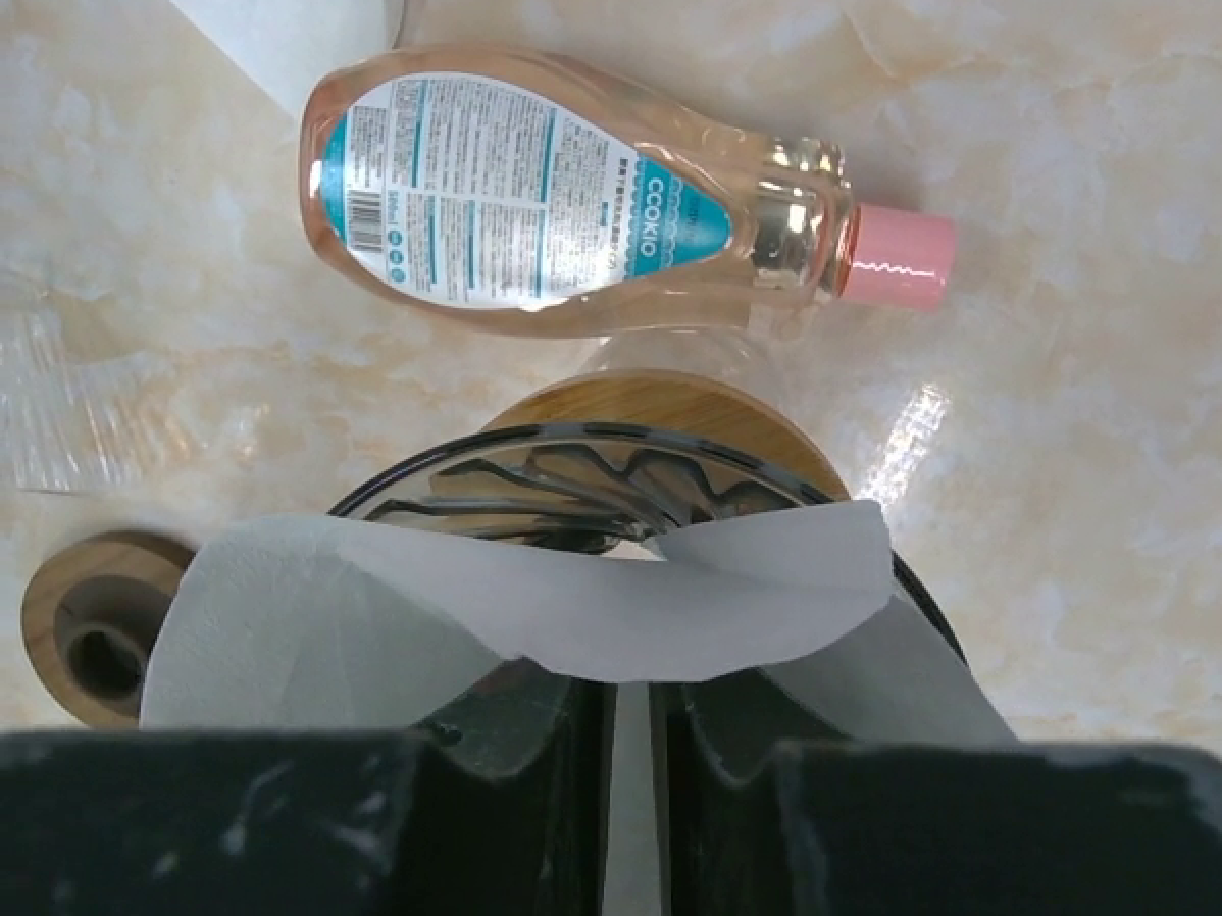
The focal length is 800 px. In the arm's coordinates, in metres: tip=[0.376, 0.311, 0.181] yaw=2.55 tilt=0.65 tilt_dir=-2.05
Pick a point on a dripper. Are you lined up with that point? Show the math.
Dripper: at (592, 474)
Where the gripper would land if lowered vertically: (676, 426)
Offset right in the image ≈ -0.001 m
Offset up in the image ≈ 0.029 m (as if seen from straight overhead; perspective puts the point's pixel below the landing spot)
Image right, in the arm's axes = (cos(yaw), sin(yaw)) = (cos(2.55), sin(2.55)) = (-0.830, 0.558)
Image up, in the arm's axes = (-sin(yaw), cos(yaw)) = (-0.558, -0.830)
Move = offset right × image right + offset up × image up = -0.001 × (-0.830, 0.558) + 0.029 × (-0.558, -0.830) = (-0.015, -0.025) m
New position = tip + move = (0.376, 0.311) + (-0.015, -0.025) = (0.361, 0.286) m
Distance to move = √((-0.015)² + (-0.025)²) = 0.029 m
Lined up (within 0.02 m)? 0.029 ≥ 0.02, so no
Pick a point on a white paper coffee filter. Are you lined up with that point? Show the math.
White paper coffee filter: at (613, 606)
Where the gripper would land if lowered vertically: (676, 426)
Offset right in the image ≈ 0.002 m
Offset up in the image ≈ 0.013 m (as if seen from straight overhead; perspective puts the point's pixel below the landing spot)
Image right, in the arm's axes = (cos(yaw), sin(yaw)) = (cos(2.55), sin(2.55)) = (-0.830, 0.558)
Image up, in the arm's axes = (-sin(yaw), cos(yaw)) = (-0.558, -0.830)
Move = offset right × image right + offset up × image up = 0.002 × (-0.830, 0.558) + 0.013 × (-0.558, -0.830) = (-0.009, -0.010) m
New position = tip + move = (0.376, 0.311) + (-0.009, -0.010) = (0.367, 0.301) m
Distance to move = √((-0.009)² + (-0.010)²) = 0.013 m
Lined up (within 0.02 m)? 0.013 < 0.02, so yes
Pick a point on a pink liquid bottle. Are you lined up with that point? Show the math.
Pink liquid bottle: at (551, 188)
Where the gripper would land if lowered vertically: (676, 426)
Offset right in the image ≈ -0.036 m
Offset up in the image ≈ 0.080 m
Image right, in the arm's axes = (cos(yaw), sin(yaw)) = (cos(2.55), sin(2.55)) = (-0.830, 0.558)
Image up, in the arm's axes = (-sin(yaw), cos(yaw)) = (-0.558, -0.830)
Move = offset right × image right + offset up × image up = -0.036 × (-0.830, 0.558) + 0.080 × (-0.558, -0.830) = (-0.015, -0.086) m
New position = tip + move = (0.376, 0.311) + (-0.015, -0.086) = (0.361, 0.225) m
Distance to move = √((-0.015)² + (-0.086)²) = 0.087 m
Lined up (within 0.02 m)? 0.087 ≥ 0.02, so no
